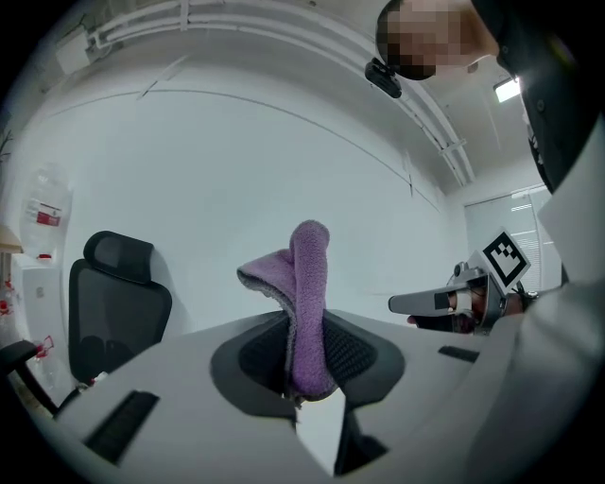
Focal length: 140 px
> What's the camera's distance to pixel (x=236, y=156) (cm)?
62.9 cm
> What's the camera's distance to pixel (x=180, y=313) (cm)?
45.7 cm
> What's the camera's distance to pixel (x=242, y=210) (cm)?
61.7 cm
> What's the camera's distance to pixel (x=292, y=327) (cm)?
9.5 cm
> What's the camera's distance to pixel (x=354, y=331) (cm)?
7.0 cm
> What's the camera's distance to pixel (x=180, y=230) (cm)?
50.2 cm
